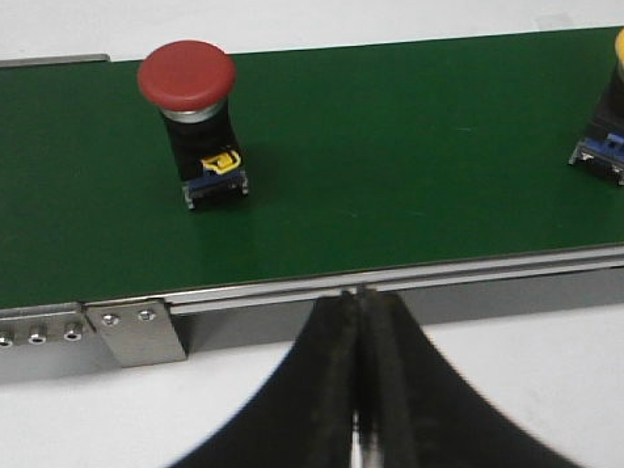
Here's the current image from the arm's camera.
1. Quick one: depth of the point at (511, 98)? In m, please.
0.349m
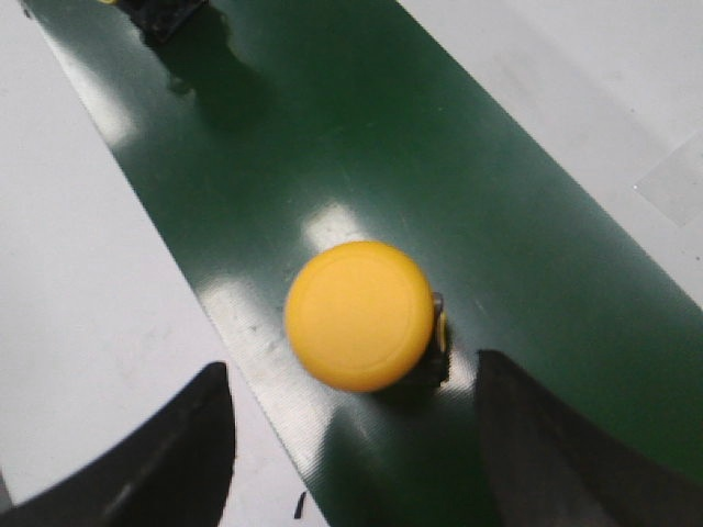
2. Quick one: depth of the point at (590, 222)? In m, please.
0.202m
